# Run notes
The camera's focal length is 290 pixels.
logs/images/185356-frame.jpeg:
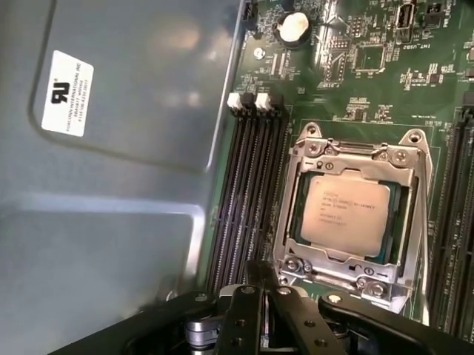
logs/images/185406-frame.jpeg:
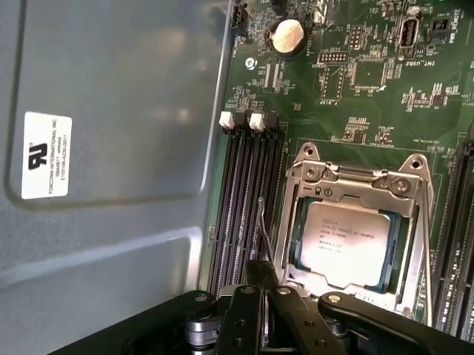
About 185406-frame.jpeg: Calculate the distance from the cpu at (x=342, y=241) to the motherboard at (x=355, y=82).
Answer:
87mm.
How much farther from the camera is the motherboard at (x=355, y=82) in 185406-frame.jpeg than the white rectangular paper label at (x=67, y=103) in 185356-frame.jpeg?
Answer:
46mm.
